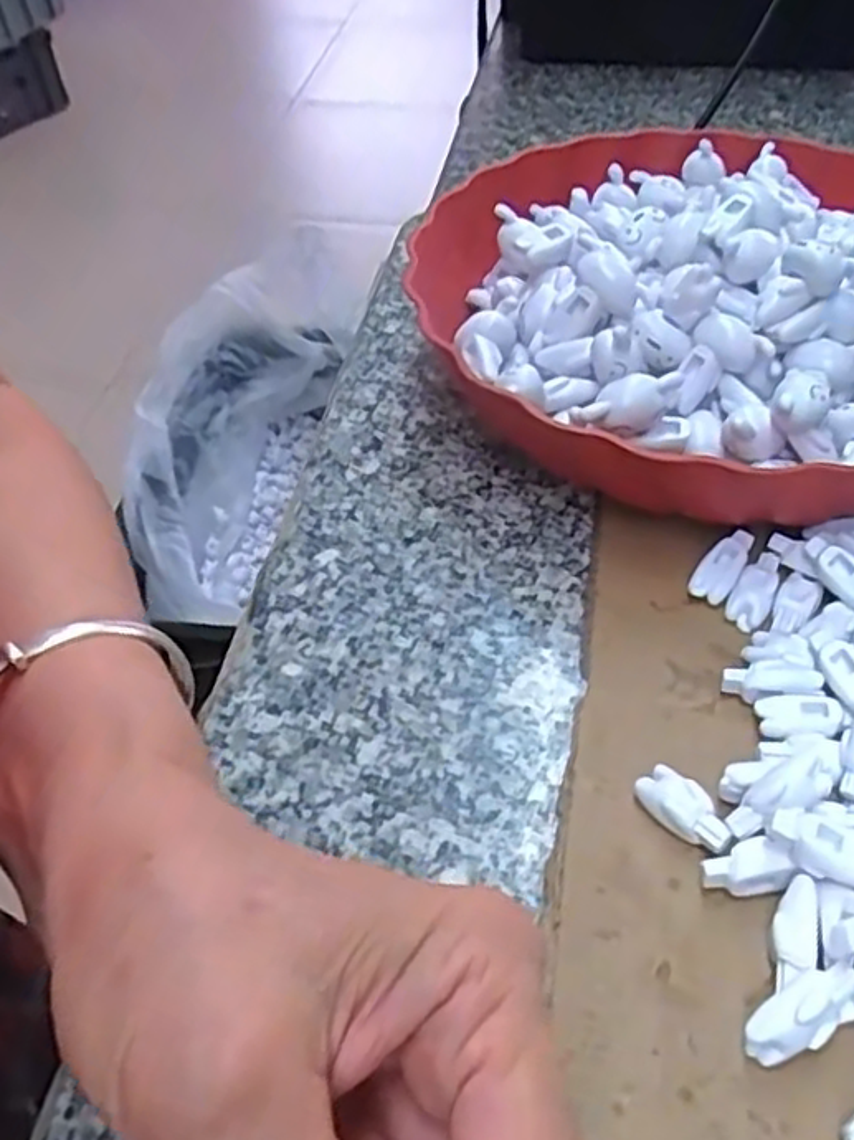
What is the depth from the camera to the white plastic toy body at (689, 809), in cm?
25.1
